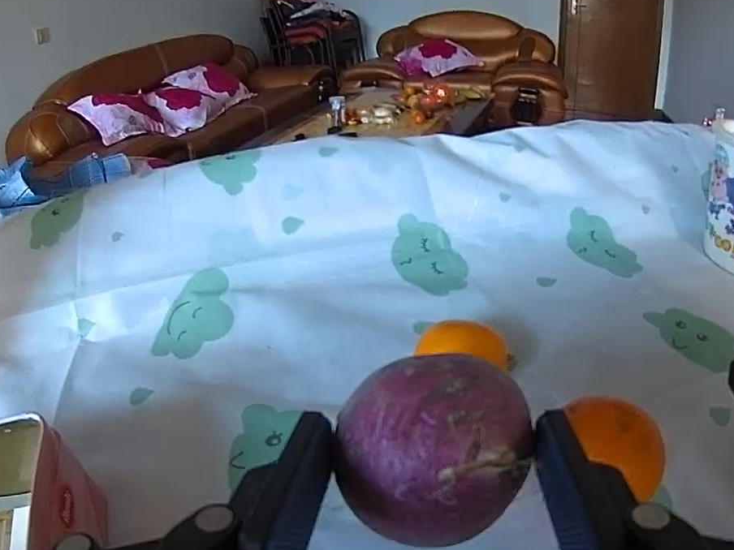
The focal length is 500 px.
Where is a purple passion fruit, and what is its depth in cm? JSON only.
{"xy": [433, 450], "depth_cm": 9.7}
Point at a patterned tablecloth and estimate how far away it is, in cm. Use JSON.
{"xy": [301, 261], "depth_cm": 29.5}
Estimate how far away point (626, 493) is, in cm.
8.3
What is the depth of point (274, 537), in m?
0.073
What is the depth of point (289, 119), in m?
2.720
